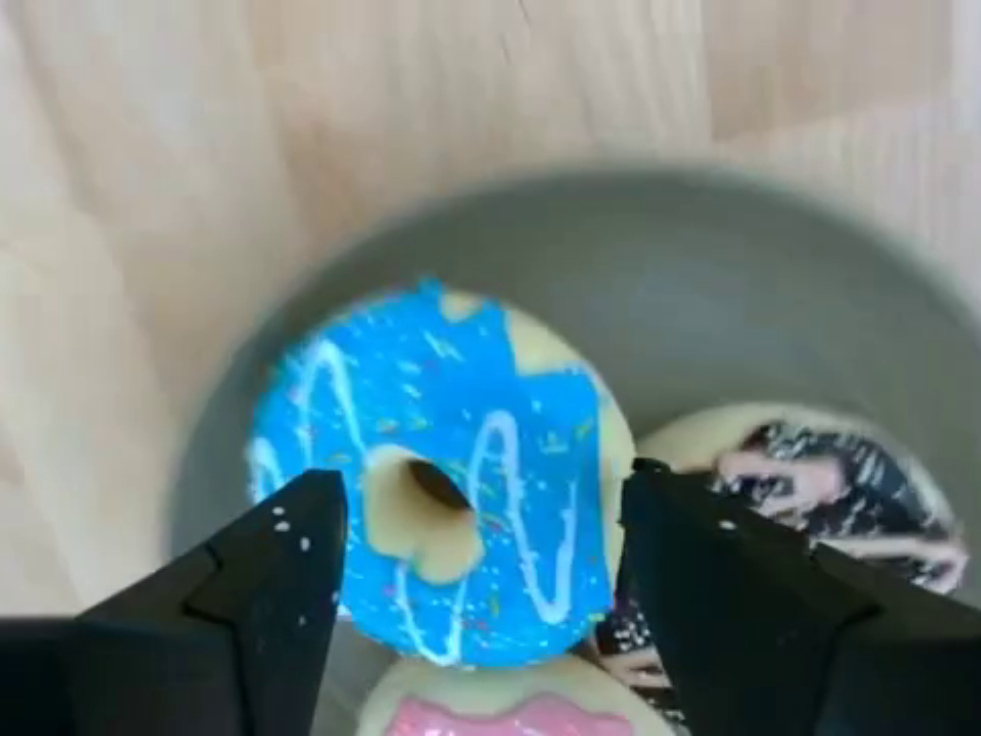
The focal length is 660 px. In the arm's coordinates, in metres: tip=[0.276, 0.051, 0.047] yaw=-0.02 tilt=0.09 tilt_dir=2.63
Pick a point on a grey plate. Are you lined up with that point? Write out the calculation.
Grey plate: at (826, 266)
Spot straight below the gripper: (485, 478)
Gap right in the image ≈ 0.073 m
Gap up in the image ≈ 0.029 m
Image right, in the arm's axes = (cos(yaw), sin(yaw)) = (cos(-0.02), sin(-0.02)) = (1.000, -0.020)
Image up, in the arm's axes = (-sin(yaw), cos(yaw)) = (0.020, 1.000)
Move = gap right * image right + gap up * image up = 0.073 * (1.000, -0.020) + 0.029 * (0.020, 1.000) = (0.074, 0.028) m
Goal = tip + move = (0.276, 0.051) + (0.074, 0.028) = (0.350, 0.079) m
Distance to move = sqrt(0.074^2 + 0.028^2) = 0.079 m
Lined up (within 0.02 m)? 0.079 >= 0.02, so no
